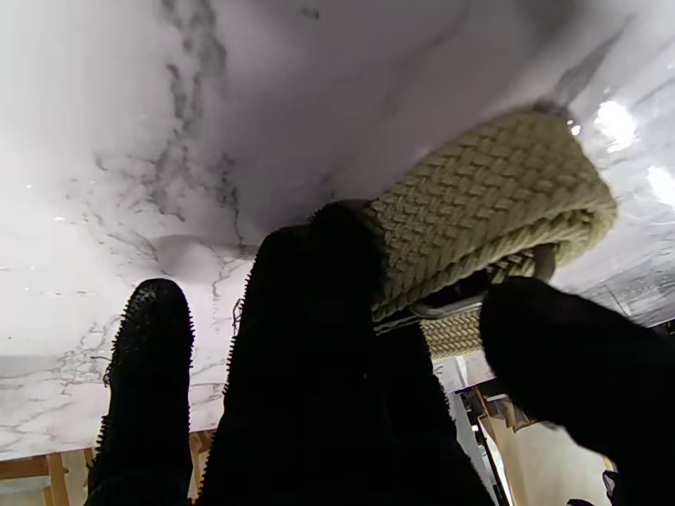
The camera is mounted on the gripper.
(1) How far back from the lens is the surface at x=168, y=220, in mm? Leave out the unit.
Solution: 117
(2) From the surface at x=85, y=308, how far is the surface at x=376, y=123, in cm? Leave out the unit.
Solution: 12.5
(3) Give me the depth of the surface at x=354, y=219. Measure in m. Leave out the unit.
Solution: 0.124
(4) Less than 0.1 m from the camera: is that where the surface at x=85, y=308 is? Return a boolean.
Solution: false
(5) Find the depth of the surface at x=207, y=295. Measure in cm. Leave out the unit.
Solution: 16.7
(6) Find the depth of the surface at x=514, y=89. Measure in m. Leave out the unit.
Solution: 0.104
